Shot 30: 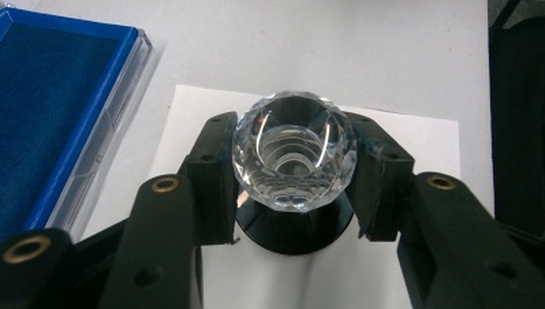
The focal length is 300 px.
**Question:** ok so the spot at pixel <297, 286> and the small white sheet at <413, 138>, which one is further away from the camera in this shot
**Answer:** The small white sheet at <413, 138>

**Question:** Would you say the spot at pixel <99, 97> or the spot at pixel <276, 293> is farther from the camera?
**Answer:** The spot at pixel <99, 97>

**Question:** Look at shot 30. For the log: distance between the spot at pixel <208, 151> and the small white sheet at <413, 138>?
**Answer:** 10.7 centimetres

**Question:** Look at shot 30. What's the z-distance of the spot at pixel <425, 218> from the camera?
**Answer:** 6.7 centimetres

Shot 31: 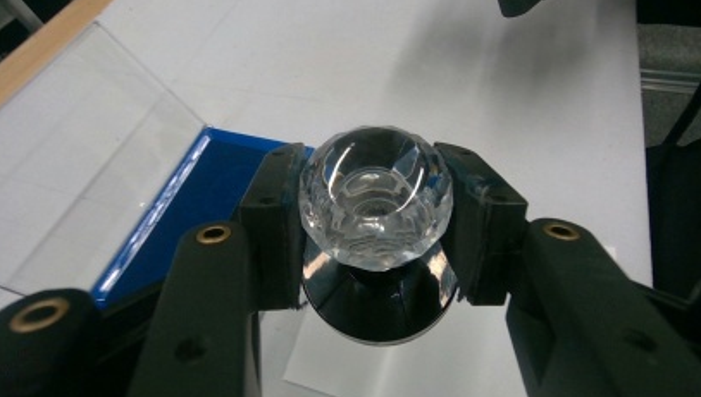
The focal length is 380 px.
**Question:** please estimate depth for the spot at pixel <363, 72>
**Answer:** 28.9 centimetres

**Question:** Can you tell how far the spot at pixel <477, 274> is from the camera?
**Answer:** 8.1 centimetres

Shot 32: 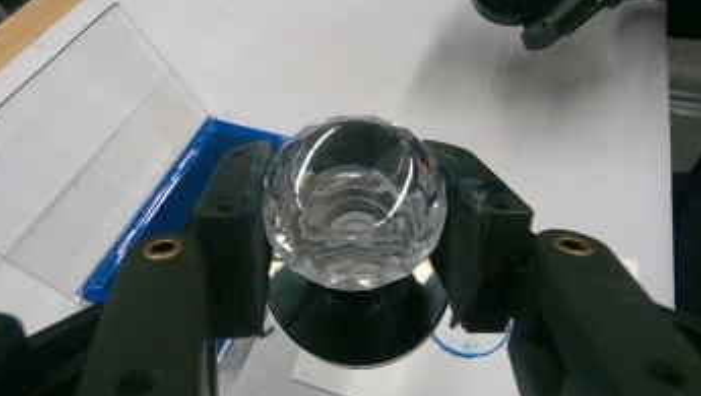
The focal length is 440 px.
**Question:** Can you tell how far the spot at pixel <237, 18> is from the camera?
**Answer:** 37.8 centimetres

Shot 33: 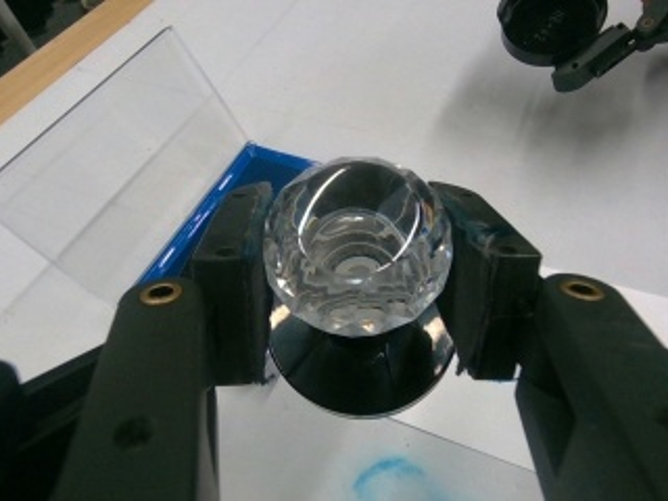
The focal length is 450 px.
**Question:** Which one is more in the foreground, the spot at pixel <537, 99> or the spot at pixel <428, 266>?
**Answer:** The spot at pixel <428, 266>

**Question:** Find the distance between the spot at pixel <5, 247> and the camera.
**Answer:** 28.6 centimetres

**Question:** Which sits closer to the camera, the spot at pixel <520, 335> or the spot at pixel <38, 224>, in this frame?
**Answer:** The spot at pixel <520, 335>

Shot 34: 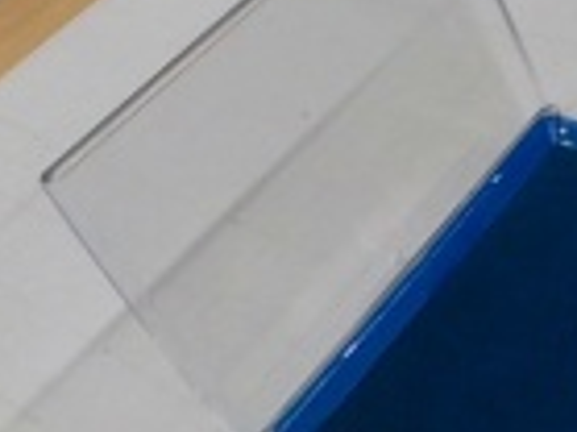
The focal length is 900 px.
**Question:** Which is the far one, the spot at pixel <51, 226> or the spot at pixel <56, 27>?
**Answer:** The spot at pixel <56, 27>

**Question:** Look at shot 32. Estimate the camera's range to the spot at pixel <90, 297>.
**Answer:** 21.3 centimetres

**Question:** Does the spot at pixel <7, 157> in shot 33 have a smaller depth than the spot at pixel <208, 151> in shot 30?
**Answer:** No

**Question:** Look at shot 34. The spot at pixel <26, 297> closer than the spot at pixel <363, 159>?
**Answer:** No

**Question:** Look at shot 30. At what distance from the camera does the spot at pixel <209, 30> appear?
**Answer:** 17.7 centimetres

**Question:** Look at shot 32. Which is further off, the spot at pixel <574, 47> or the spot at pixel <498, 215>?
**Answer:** The spot at pixel <574, 47>

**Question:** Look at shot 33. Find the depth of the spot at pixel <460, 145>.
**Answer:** 30.8 centimetres

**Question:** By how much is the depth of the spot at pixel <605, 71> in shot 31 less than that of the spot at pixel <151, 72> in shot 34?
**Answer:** 10.7 centimetres

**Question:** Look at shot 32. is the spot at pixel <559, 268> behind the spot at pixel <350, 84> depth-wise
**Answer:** No

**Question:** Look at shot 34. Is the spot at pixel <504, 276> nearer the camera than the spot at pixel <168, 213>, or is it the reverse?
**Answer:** The spot at pixel <168, 213>

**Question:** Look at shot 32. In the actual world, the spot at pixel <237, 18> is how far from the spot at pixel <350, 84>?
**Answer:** 13.6 centimetres

